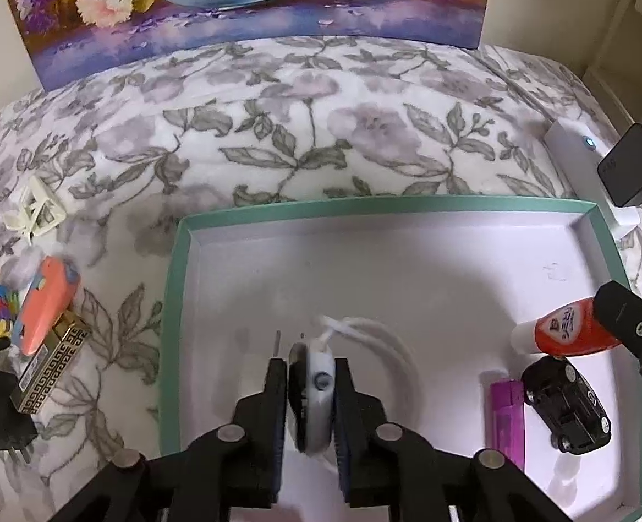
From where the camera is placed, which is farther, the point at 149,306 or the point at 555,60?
the point at 555,60

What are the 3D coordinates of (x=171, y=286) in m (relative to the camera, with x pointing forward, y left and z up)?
(0.165, 0.078, -0.013)

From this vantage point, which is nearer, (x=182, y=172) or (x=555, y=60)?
(x=182, y=172)

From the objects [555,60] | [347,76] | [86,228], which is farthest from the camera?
[555,60]

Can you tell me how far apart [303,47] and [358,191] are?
211 millimetres

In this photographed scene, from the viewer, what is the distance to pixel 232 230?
0.195 meters

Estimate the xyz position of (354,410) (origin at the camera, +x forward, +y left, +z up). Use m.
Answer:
(0.086, -0.010, -0.041)

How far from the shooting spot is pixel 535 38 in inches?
13.53

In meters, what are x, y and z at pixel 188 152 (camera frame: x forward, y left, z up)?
(0.241, 0.103, 0.086)

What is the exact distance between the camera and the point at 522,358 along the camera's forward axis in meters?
0.172

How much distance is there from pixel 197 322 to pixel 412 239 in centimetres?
13.9

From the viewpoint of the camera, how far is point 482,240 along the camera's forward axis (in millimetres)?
206

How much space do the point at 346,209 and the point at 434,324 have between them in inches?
3.24

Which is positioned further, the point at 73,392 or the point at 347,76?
the point at 347,76

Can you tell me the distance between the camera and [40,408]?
154mm

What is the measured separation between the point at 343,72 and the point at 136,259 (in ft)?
0.769

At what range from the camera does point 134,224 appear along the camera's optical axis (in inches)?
8.43

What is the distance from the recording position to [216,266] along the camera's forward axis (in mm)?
197

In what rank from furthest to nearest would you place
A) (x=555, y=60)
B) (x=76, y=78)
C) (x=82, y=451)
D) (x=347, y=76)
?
(x=555, y=60)
(x=76, y=78)
(x=347, y=76)
(x=82, y=451)

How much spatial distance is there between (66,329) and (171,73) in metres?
0.282

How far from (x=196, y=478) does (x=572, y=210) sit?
0.270 metres

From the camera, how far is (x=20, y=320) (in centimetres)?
16.2

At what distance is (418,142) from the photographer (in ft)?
0.809
